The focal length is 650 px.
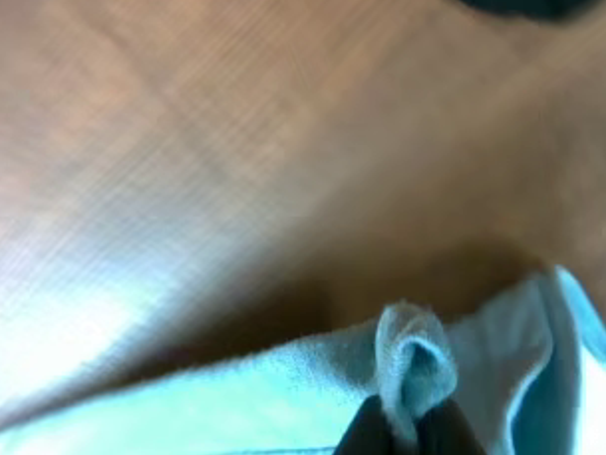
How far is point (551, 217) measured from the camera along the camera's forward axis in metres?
0.182

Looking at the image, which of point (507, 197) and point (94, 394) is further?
point (94, 394)

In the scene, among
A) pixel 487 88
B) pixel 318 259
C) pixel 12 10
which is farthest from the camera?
pixel 12 10

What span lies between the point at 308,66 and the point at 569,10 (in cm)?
8.0

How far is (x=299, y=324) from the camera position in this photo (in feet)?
0.716

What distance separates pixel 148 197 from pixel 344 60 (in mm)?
83

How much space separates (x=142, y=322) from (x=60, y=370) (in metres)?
0.041

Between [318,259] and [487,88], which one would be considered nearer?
[487,88]

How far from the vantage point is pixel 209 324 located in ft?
0.755

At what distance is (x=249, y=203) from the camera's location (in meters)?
0.217

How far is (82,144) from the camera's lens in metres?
0.236

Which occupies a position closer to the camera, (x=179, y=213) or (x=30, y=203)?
(x=179, y=213)

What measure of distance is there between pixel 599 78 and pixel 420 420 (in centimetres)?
13.0

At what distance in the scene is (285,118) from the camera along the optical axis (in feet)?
0.680

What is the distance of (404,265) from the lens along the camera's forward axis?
0.661 ft

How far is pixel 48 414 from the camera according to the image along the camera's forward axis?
0.261 meters

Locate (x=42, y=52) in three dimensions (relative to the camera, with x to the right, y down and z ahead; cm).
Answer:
(-8.8, -6.1, 23.5)

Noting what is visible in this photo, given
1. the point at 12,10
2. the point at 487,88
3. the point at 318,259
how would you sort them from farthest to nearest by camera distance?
the point at 12,10
the point at 318,259
the point at 487,88

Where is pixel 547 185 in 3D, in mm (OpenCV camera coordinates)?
(72, -12, 181)

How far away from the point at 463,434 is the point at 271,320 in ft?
0.485

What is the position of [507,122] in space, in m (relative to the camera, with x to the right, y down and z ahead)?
(0.060, -0.031, 0.182)

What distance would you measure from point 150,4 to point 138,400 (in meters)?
0.132

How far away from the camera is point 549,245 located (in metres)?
0.184
